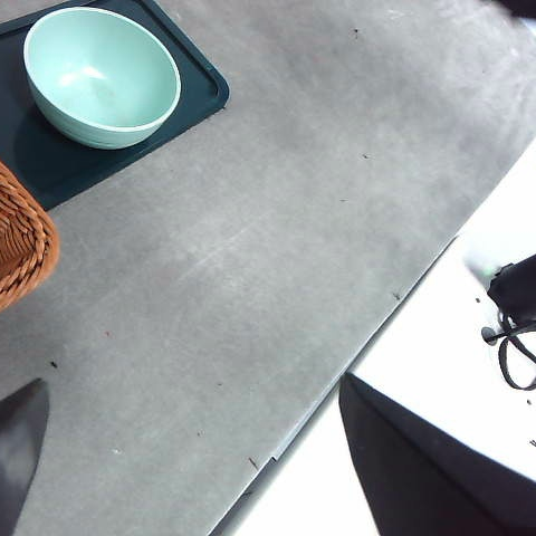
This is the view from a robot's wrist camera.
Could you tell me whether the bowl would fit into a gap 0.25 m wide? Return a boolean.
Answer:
True
